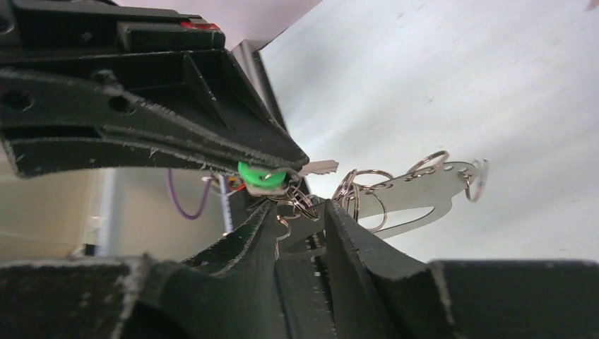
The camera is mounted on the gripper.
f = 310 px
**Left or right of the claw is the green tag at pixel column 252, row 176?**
That's left.

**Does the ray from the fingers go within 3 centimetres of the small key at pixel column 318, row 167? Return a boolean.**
True

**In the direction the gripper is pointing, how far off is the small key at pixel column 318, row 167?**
Something like 0.015 metres.

